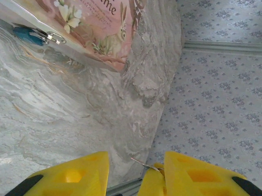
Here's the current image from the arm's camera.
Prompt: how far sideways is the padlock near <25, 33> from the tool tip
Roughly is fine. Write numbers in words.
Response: left thirteen centimetres

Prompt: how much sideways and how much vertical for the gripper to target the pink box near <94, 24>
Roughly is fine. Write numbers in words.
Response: left five centimetres, up seven centimetres

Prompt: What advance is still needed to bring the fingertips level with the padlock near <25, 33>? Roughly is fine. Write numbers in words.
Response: thirteen centimetres

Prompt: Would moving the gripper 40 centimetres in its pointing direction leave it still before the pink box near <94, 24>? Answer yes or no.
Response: no

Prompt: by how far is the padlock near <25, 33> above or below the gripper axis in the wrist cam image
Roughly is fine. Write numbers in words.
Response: up six centimetres

